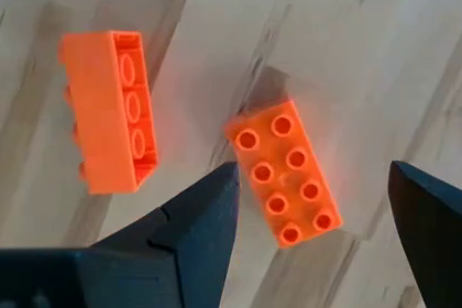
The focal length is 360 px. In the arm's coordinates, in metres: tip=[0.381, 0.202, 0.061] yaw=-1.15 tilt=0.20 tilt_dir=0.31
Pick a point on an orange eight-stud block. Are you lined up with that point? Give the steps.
Orange eight-stud block: pixel (266, 134)
Where the gripper would land: (305, 141)
Offset right in the picture: about -0.016 m
Offset up in the picture: about 0.003 m
Picture right, in the arm's axes = (cos(yaw), sin(yaw)) = (cos(-1.15), sin(-1.15)) = (0.408, -0.913)
Picture up, in the arm's axes = (-sin(yaw), cos(yaw)) = (0.913, 0.408)
Move = offset right * picture right + offset up * picture up = -0.016 * (0.408, -0.913) + 0.003 * (0.913, 0.408) = (-0.004, 0.016) m
Goal = tip + move = (0.381, 0.202) + (-0.004, 0.016) = (0.377, 0.218) m
Length of the move = sqrt((-0.004)^2 + 0.016^2) = 0.016 m
Lined up (within 0.02 m)? 0.016 < 0.02, so yes
